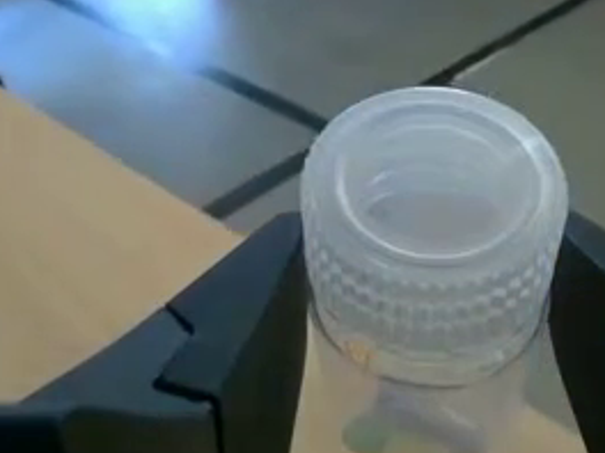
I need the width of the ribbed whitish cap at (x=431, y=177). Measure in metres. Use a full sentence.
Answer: The span of the ribbed whitish cap at (x=431, y=177) from edge to edge is 0.029 m.
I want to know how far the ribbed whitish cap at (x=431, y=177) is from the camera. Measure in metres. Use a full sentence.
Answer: As far as I can tell, the ribbed whitish cap at (x=431, y=177) is 0.086 m from the camera.
